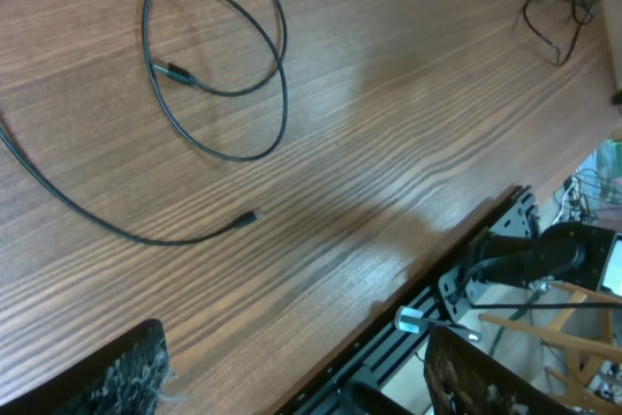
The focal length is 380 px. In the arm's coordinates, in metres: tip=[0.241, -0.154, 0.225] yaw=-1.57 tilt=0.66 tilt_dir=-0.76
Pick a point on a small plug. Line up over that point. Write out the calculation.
Small plug: pixel (174, 70)
Spot straight below the gripper: (160, 249)
Gap right in the image ~ 0.008 m
Gap up in the image ~ 0.147 m
Image right, in the arm's axes = (cos(yaw), sin(yaw)) = (cos(-1.57), sin(-1.57)) = (0.001, -1.000)
Image up, in the arm's axes = (-sin(yaw), cos(yaw)) = (1.000, 0.001)
Move = gap right * image right + gap up * image up = 0.008 * (0.001, -1.000) + 0.147 * (1.000, 0.001) = (0.147, -0.008) m
Goal = tip + move = (0.241, -0.154) + (0.147, -0.008) = (0.388, -0.162) m
Length of the move = sqrt(0.147**2 + (-0.008)**2) = 0.147 m
Lined up before the move (within 0.02 m)? 0.147 >= 0.02, so no
